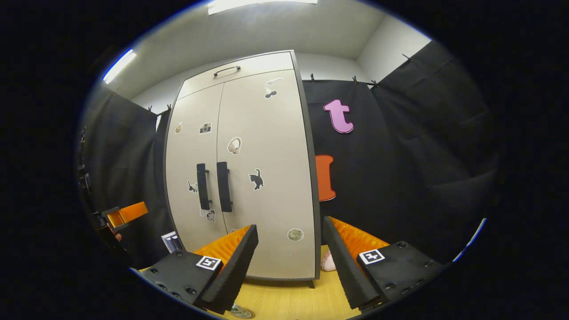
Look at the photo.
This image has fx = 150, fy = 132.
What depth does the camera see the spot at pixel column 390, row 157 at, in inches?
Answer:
Somewhere near 29.7 inches.
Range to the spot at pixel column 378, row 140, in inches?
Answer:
It's roughly 30.8 inches from the lens.
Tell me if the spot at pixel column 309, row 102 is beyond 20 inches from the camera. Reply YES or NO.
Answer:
YES
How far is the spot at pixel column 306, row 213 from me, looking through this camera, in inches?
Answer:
Its depth is about 13.0 inches.
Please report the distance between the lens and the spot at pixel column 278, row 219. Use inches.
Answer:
Somewhere near 13.0 inches.
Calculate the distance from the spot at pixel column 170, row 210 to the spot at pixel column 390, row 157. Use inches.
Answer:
The distance is about 47.6 inches.
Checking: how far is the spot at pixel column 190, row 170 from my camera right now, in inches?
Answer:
I'd say 14.3 inches.
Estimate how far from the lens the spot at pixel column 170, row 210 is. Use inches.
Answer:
Close to 14.0 inches.
